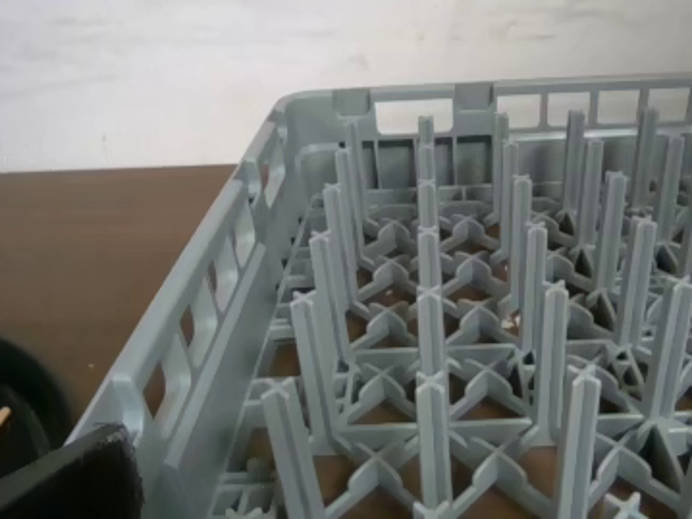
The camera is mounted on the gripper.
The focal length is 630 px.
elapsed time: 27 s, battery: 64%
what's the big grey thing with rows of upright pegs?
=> a dishwasher rack
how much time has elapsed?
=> 27 seconds
Does the grey dishwasher rack at (596, 330) fall at a range of less than 70 centimeters from the camera? Format: JSON
=> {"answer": true}
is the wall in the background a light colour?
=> yes, the wall is a pale off-white.
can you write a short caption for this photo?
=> an empty plastic rack sits on a brown surface by a pale wall.
